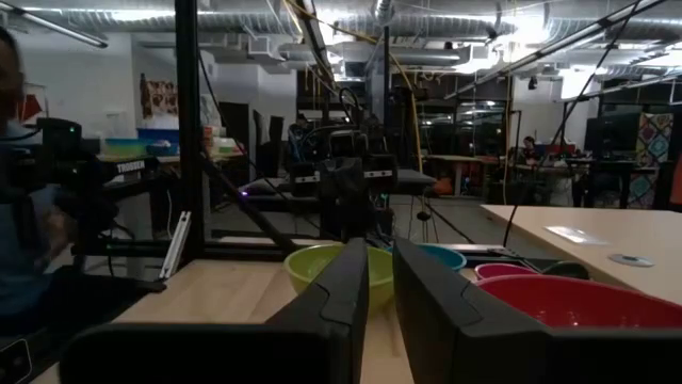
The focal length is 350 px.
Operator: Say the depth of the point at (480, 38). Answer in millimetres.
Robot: 4299 millimetres
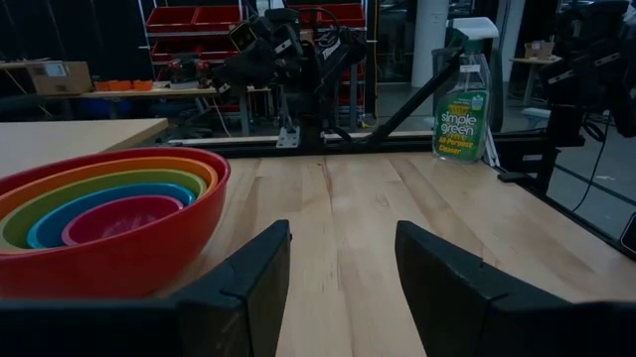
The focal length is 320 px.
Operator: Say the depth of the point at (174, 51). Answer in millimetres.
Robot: 4695 millimetres
